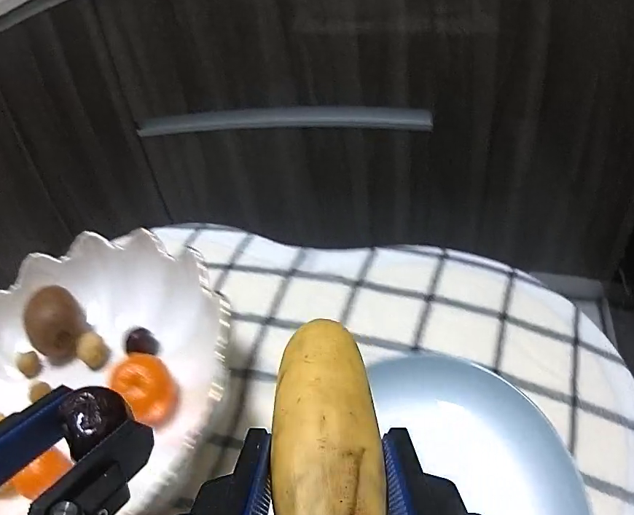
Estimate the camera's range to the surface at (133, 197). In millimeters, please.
1028 mm
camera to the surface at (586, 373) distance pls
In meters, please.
0.284 m
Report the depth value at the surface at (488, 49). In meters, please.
0.615 m
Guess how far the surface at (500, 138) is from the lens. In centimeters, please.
71.3 cm
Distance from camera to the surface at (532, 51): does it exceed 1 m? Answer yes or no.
no
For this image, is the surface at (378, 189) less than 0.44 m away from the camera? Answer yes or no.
no
